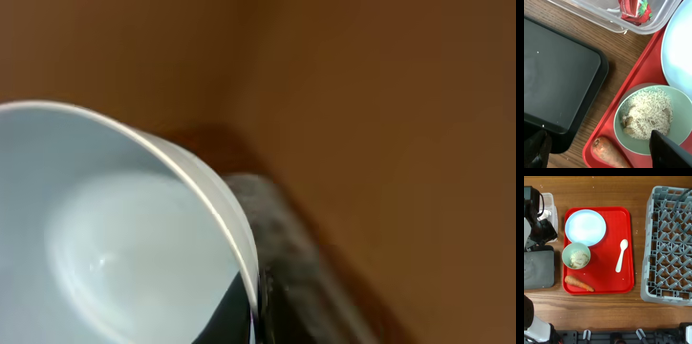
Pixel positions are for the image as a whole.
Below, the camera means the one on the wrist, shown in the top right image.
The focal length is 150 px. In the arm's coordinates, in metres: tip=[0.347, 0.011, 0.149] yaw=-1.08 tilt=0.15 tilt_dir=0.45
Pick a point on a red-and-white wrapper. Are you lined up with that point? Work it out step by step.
Red-and-white wrapper: pixel (634, 8)
Going straight down, the gripper lands at: (599, 80)
Offset right in the picture ≈ 0.035 m
Offset up in the picture ≈ 0.088 m
Picture right, in the arm's axes = (cos(yaw), sin(yaw)) = (cos(-1.08), sin(-1.08)) = (0.471, -0.882)
Picture up, in the arm's axes = (-sin(yaw), cos(yaw)) = (0.882, 0.471)
Move = offset right * picture right + offset up * picture up = 0.035 * (0.471, -0.882) + 0.088 * (0.882, 0.471) = (0.094, 0.011) m
Target = tip + move = (0.347, 0.011) + (0.094, 0.011) = (0.441, 0.022) m
Length of the move = sqrt(0.094^2 + 0.011^2) = 0.095 m
Lined up (within 0.02 m)? 0.095 >= 0.02, so no
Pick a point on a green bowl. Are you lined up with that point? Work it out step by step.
Green bowl: pixel (655, 116)
Going straight down, the gripper lands at: (599, 80)
Offset right in the picture ≈ 0.093 m
Offset up in the picture ≈ -0.063 m
Picture right, in the arm's axes = (cos(yaw), sin(yaw)) = (cos(-1.08), sin(-1.08)) = (0.471, -0.882)
Picture up, in the arm's axes = (-sin(yaw), cos(yaw)) = (0.882, 0.471)
Move = offset right * picture right + offset up * picture up = 0.093 * (0.471, -0.882) + (-0.063) * (0.882, 0.471) = (-0.012, -0.112) m
Target = tip + move = (0.347, 0.011) + (-0.012, -0.112) = (0.335, -0.101) m
Length of the move = sqrt((-0.012)^2 + (-0.112)^2) = 0.113 m
Lined up (within 0.02 m)? 0.113 >= 0.02, so no
